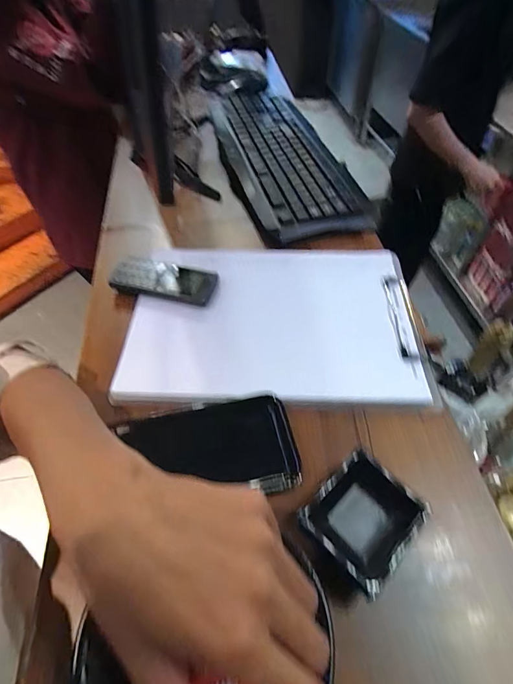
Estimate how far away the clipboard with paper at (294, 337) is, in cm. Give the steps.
Opposite edges: (109, 385), (437, 389)
Real span across the line of sight ~ 36.3 cm
Span in pixels = sqrt((437 - 109)**2 + (389 - 385)**2) = 328 px
Focal length ~ 390 px
Depth = focal length * real span / span in pixels = 390 * 36.3 / 328 = 43.2 cm
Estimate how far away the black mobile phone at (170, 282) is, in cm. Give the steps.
Opposite edges: (112, 272), (216, 289)
Real span across the line of sight ~ 12.1 cm
Span in pixels = sqrt((216 - 112)**2 + (289 - 272)**2) = 105 px
Depth = focal length * real span / span in pixels = 390 * 12.1 / 105 = 44.9 cm
